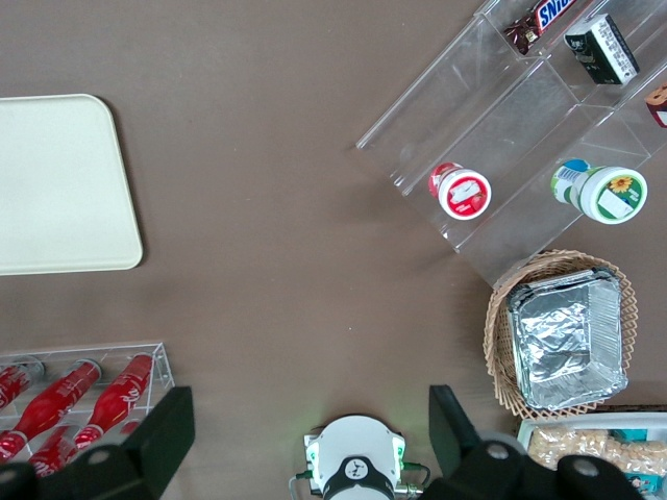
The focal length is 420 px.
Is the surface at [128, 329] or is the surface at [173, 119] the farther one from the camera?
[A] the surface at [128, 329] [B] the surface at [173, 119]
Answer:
[A]
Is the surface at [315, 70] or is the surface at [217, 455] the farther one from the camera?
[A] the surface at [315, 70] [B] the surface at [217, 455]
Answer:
[B]
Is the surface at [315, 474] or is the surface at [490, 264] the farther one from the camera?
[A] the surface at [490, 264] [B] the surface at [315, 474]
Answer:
[B]
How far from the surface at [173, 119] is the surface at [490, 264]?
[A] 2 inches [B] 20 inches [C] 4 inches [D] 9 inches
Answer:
[B]
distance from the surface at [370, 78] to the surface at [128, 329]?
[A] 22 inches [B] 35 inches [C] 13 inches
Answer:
[A]
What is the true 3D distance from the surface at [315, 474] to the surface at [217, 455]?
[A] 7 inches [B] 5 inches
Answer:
[A]
